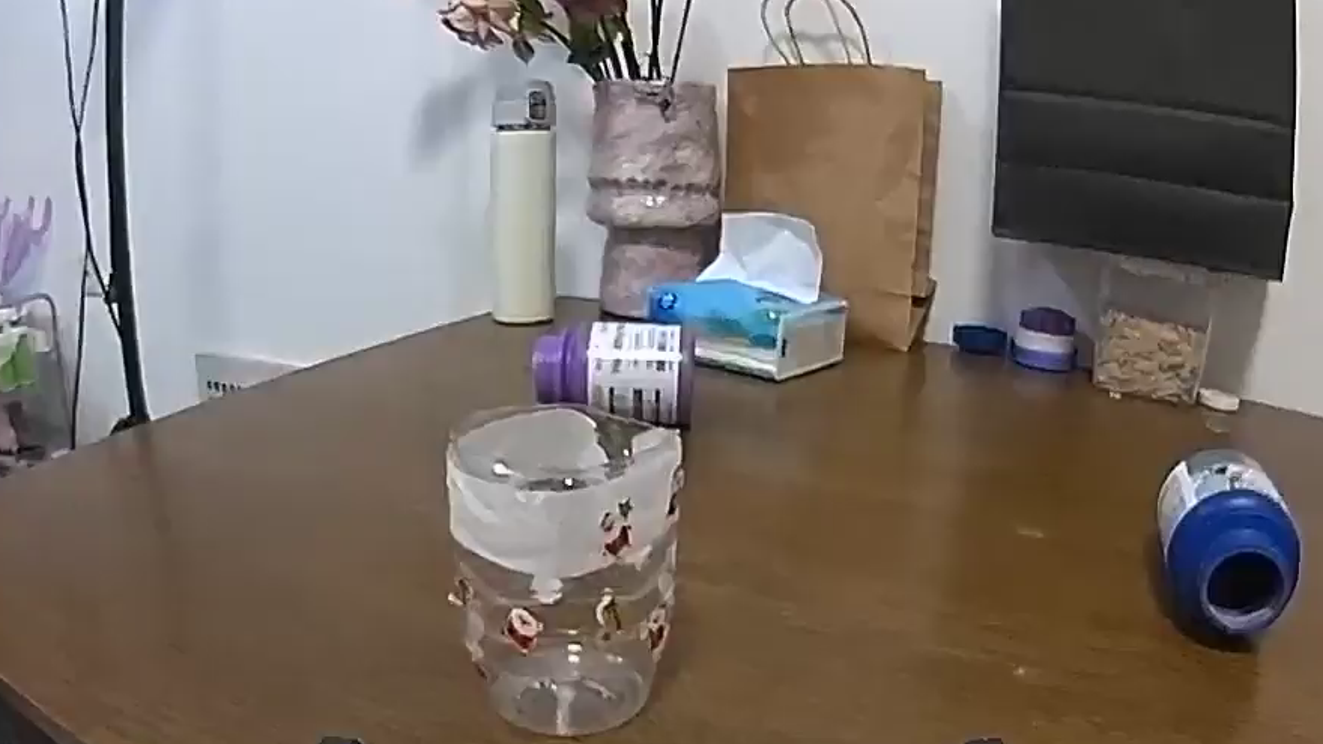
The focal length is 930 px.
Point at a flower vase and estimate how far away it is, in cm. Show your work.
Location: (656, 134)
Edges: (588, 198), (719, 201)
Span in the image = √((719 − 588)² + (201 − 198)²) = 131 px
True span ≈ 12.7 cm
Distance from the camera = focal length × true span / span in the image = 930 × 12.7 / 131 = 90.2 cm
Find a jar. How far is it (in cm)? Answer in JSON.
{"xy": [564, 501], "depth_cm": 24.8}
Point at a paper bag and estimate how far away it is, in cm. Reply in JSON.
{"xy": [823, 142], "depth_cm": 80.9}
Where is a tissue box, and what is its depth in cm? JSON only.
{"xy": [806, 331], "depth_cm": 70.1}
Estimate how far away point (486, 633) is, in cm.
27.6
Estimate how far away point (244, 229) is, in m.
1.284
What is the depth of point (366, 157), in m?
1.134
